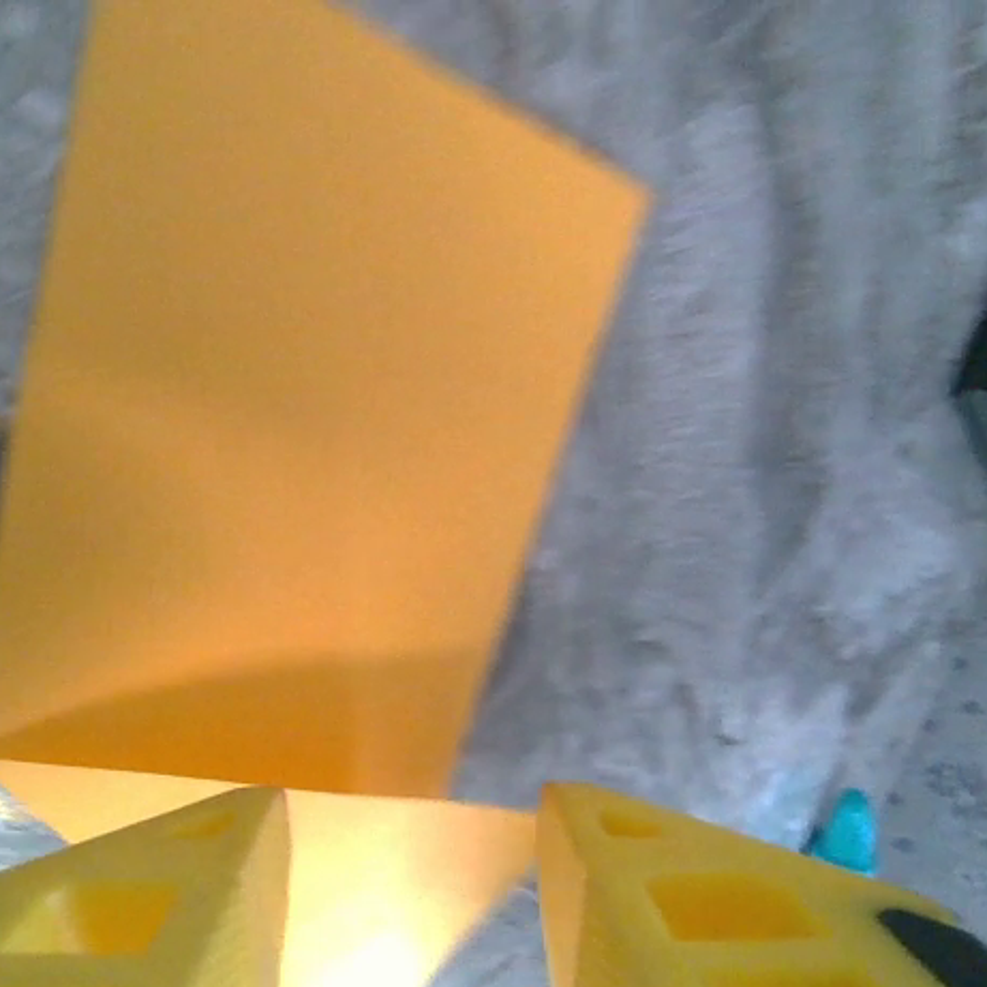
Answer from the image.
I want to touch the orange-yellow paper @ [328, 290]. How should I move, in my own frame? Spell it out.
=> Left: one centimetre, up: five centimetres, forward: five centimetres.
